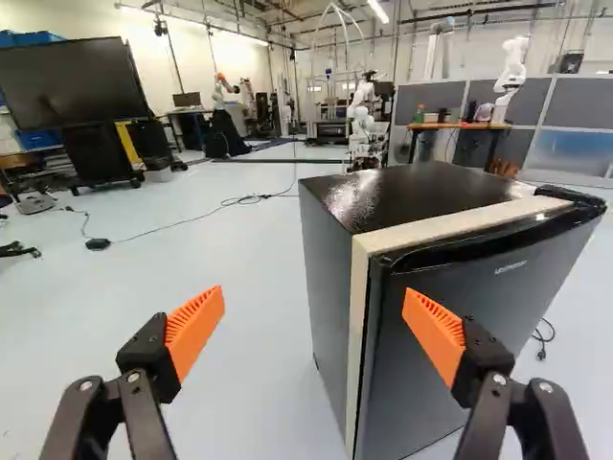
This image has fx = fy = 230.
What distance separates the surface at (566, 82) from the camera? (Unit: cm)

243.0

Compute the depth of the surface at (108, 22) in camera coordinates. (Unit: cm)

454.6

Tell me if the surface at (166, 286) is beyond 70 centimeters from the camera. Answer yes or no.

Yes

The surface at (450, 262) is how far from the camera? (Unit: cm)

31.8

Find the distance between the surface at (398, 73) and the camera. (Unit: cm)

726.3

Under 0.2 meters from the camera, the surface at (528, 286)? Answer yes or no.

No

